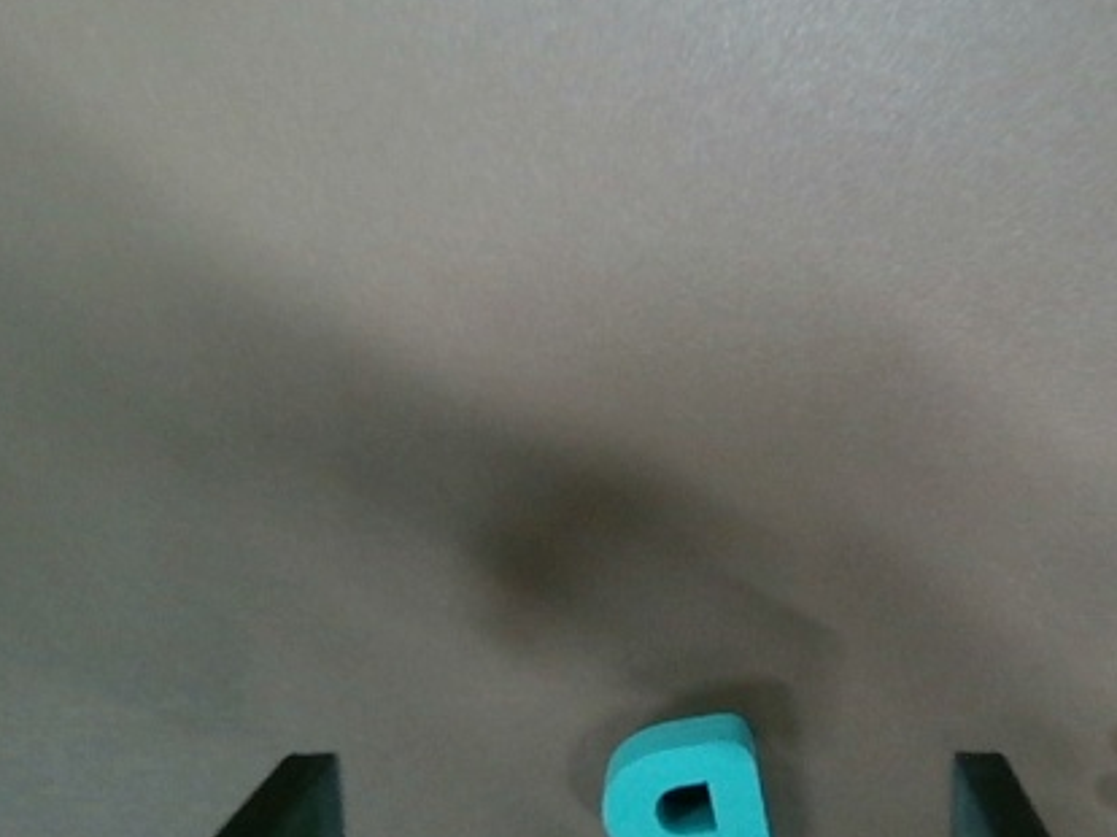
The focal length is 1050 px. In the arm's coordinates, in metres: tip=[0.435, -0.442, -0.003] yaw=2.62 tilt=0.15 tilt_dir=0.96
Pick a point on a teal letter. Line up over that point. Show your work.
Teal letter: pixel (686, 808)
Spot straight below the gripper: (649, 777)
Error right in the picture ~ 0.006 m
Error up in the picture ~ -0.002 m
Picture right, in the arm's axes = (cos(yaw), sin(yaw)) = (cos(2.62), sin(2.62)) = (-0.867, 0.498)
Picture up, in the arm's axes = (-sin(yaw), cos(yaw)) = (-0.498, -0.867)
Move = error right * picture right + error up * picture up = 0.006 * (-0.867, 0.498) + (-0.002) * (-0.498, -0.867) = (-0.004, 0.005) m
Target = tip + move = (0.435, -0.442) + (-0.004, 0.005) = (0.431, -0.437) m
Length of the move = sqrt((-0.004)**2 + 0.005**2) = 0.006 m
Already lined up (within 0.02 m)? 0.006 < 0.02, so yes
